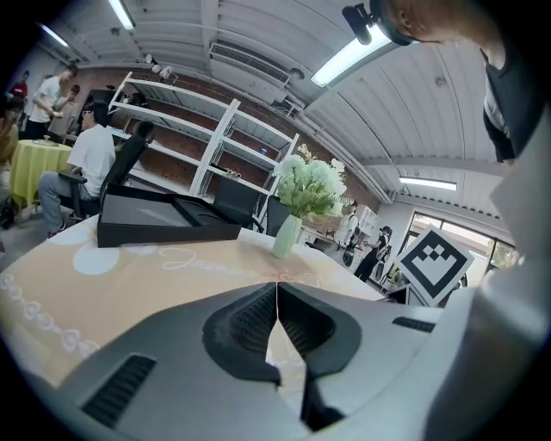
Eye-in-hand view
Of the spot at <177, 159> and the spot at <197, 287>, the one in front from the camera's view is the spot at <197, 287>.
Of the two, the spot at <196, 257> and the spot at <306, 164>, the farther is the spot at <306, 164>.
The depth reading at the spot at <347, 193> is one hundred twenty-three inches.
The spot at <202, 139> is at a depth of seventy-two inches.
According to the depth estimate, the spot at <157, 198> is twelve inches from the camera.
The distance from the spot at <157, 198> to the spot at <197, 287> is thirteen inches.
